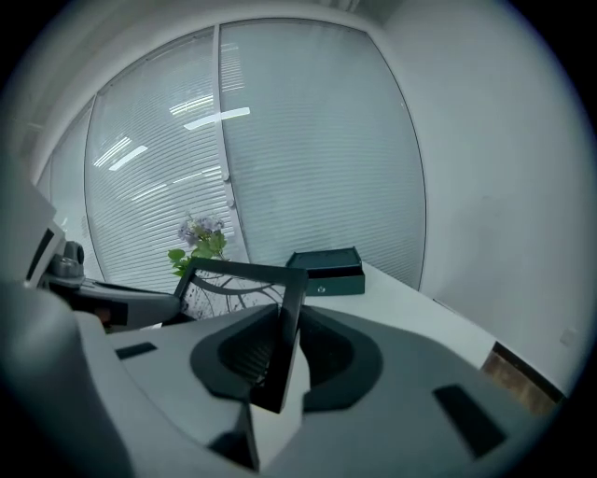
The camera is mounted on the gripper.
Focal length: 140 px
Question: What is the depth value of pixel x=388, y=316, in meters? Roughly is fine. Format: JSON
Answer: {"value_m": 0.26}

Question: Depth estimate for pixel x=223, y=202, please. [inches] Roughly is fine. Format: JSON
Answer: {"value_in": 21}

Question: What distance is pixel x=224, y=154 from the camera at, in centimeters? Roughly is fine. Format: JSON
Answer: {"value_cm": 48}

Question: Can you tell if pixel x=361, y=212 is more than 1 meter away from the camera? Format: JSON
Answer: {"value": false}

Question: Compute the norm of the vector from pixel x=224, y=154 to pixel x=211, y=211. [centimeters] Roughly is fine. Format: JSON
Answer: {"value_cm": 24}

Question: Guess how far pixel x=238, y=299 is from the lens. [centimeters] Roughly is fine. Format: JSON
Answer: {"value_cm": 13}

